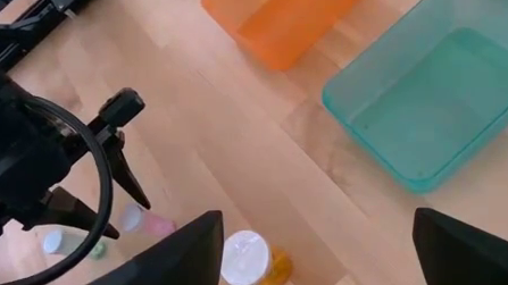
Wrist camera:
From the camera's view, does the small bottle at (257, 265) sit to the right or to the left of the teal bin at (474, 52)?
A. right B. left
B.

Does the small bottle need to move down or up in the image so that it reaches the teal bin at (474, 52)?
A. down B. up
B.

So if the arm pushes the gripper 15 centimeters forward, do the fingertips end up past the teal bin at (474, 52) or not?
A. Yes B. No
B.

